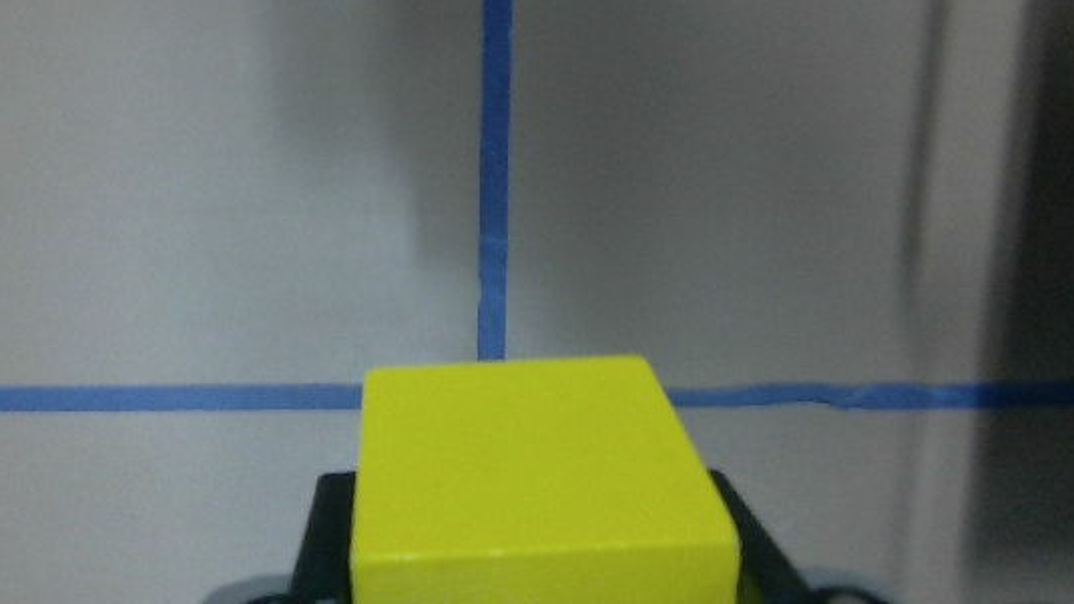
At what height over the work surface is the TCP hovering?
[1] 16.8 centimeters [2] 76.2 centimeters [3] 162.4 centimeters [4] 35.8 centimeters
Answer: [1]
